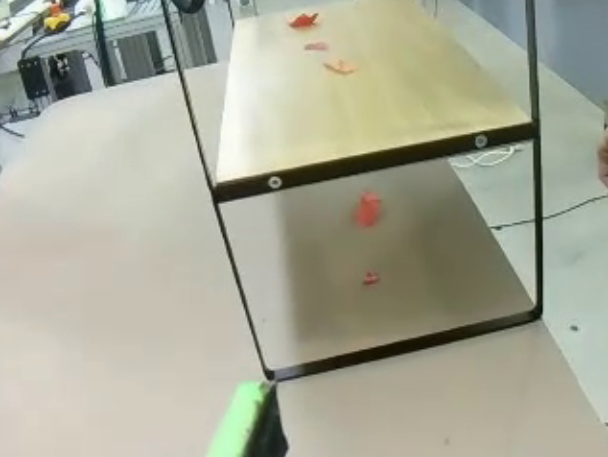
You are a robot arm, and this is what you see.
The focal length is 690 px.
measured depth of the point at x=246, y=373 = 50.6cm
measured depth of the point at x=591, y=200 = 213.9cm
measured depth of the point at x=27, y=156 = 98.2cm
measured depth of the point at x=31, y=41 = 236.4cm
